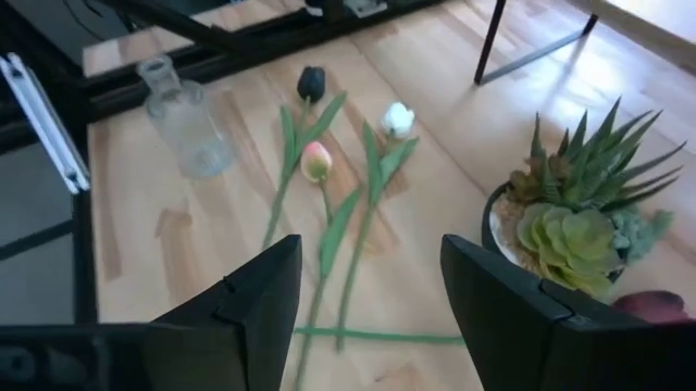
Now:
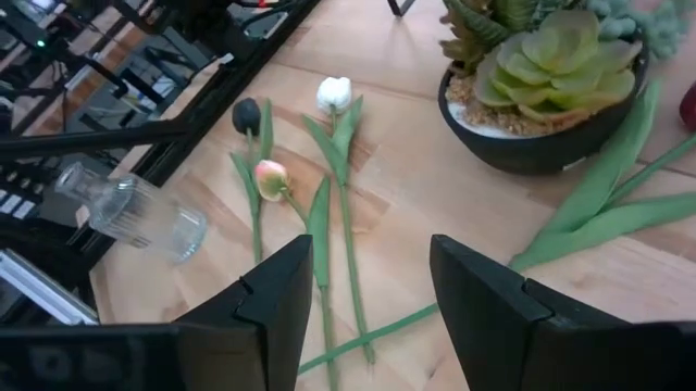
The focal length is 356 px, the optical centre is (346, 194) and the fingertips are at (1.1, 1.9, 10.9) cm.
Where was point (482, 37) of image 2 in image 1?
[543, 192]
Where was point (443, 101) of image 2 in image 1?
[488, 208]
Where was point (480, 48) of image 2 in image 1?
[536, 194]
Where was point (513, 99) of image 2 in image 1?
[539, 251]
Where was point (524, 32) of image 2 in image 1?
[569, 209]
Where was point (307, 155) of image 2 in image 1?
[349, 154]
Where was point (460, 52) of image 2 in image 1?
[520, 185]
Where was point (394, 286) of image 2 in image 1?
[377, 305]
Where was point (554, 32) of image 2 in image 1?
[585, 223]
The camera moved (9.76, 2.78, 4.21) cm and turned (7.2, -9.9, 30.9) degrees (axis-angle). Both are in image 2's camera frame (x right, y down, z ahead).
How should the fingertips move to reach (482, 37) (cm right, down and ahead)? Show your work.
Same point in image 1: (543, 192)
Lens distortion: small
With the camera's turn undone = (543, 192) rotated by (-7.2, 9.9, -30.9) degrees = (605, 108)
Disparity in x = 605 - 482 = 123 px
Pixels from centre = 605 - 346 = 259 px
Depth = (focal length * move right - pixels from centre * move ahead) / disparity = (356 * 9.76 - 259 * 4.21) / 123 = (3474.56 - 1090.39) / 123 = 2384.17 / 123 = 19.4 cm
Right of the camera ~ 7.5 cm
Down from the camera ~ -8.6 cm
Offset = (right, down, depth) - fingertips = (7.5, -8.6, 19.4) - (1.1, 1.9, 10.9) = (6.4, -10.5, 8.5) cm
Between the fingers? no
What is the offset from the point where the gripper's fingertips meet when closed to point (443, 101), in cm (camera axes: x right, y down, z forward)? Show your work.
Same point in image 1: (488, 208)
Lens distortion: small
With the camera's turn undone = (488, 208) rotated by (-7.2, 9.9, -30.9) degrees = (560, 155)
Disparity in x = 560 - 443 = 117 px
Pixels from centre = 560 - 346 = 214 px
Depth = (focal length * move right - pixels from centre * move ahead) / disparity = (356 * 9.76 - 214 * 4.21) / 117 = (3474.56 - 900.94) / 117 = 2573.62 / 117 = 22.0 cm
Right of the camera = (x - centre x) * depth / focal length = (443 - 346) * 22.0 / 356 = 6.0 cm
Down from the camera = (y - centre y) * depth / focal length = (101 - 194) * 22.0 / 356 = -5.7 cm
Offset = (right, down, depth) - fingertips = (6.0, -5.7, 22.0) - (1.1, 1.9, 10.9) = (4.9, -7.6, 11.1) cm
Between the fingers? no
